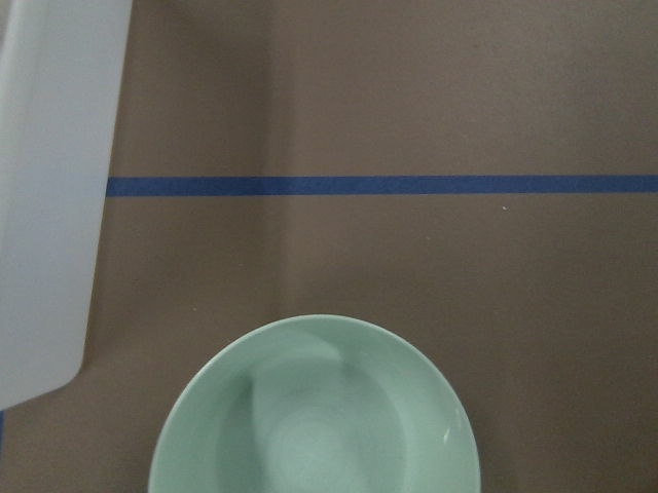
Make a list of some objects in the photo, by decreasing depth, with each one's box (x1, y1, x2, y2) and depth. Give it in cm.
- white plastic container: [0, 0, 132, 410], 22.2 cm
- light green bowl: [149, 315, 480, 493], 21.8 cm

